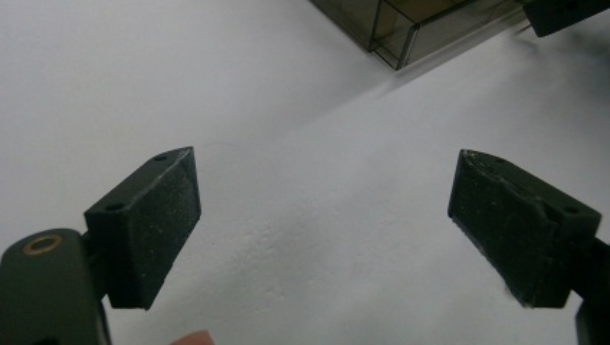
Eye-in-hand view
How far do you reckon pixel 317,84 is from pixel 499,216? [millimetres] 134 mm
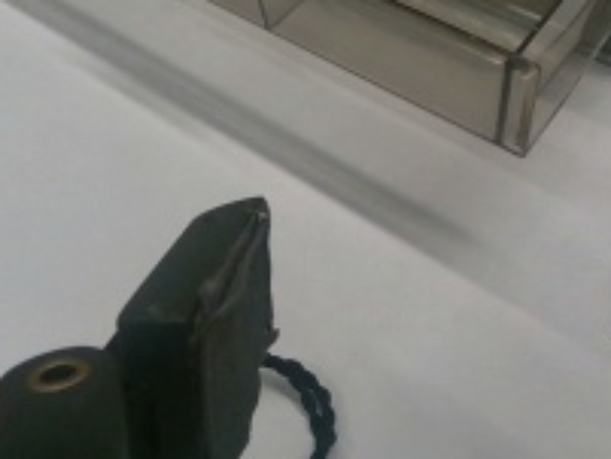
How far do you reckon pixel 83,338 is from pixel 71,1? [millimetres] 138 mm
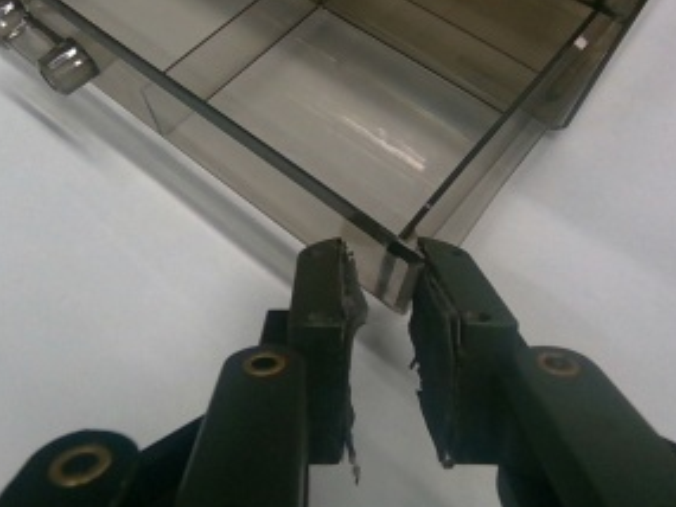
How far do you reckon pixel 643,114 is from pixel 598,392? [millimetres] 119 mm
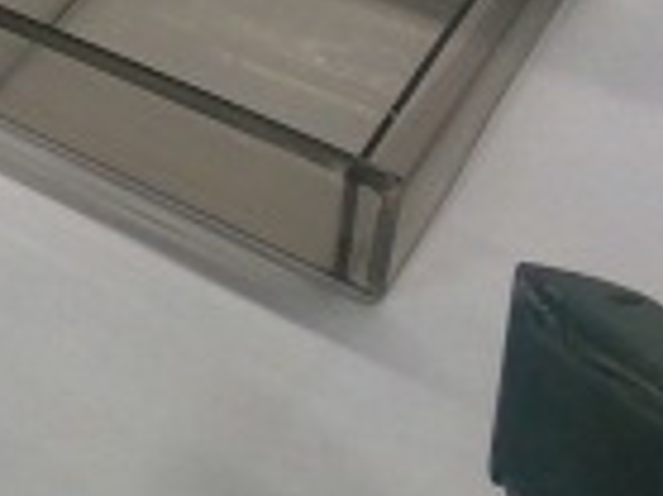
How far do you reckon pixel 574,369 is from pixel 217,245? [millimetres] 87 mm
